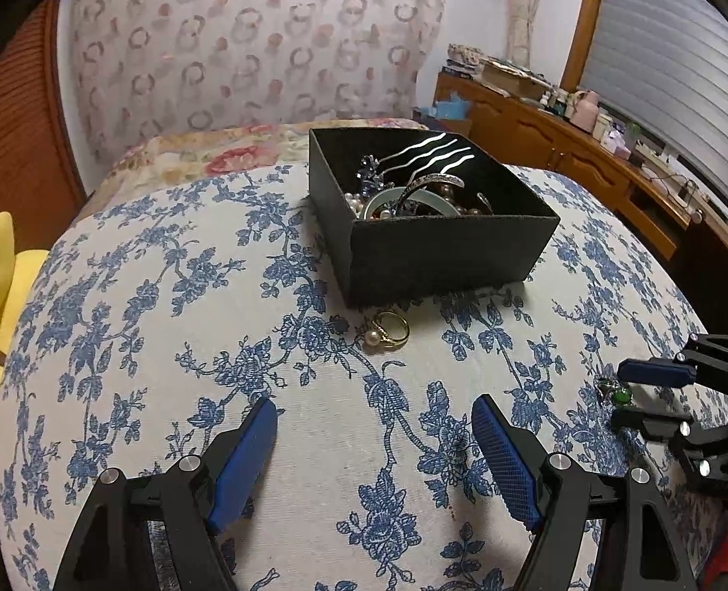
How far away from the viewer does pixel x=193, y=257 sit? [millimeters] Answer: 183 millimeters
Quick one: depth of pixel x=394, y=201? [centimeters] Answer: 19.8 centimeters
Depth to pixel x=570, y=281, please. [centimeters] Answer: 20.6 centimeters
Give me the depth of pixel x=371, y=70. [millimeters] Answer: 1620 millimeters
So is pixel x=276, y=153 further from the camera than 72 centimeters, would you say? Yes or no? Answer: yes
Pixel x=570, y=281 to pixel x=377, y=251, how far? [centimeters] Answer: 17.2 centimeters
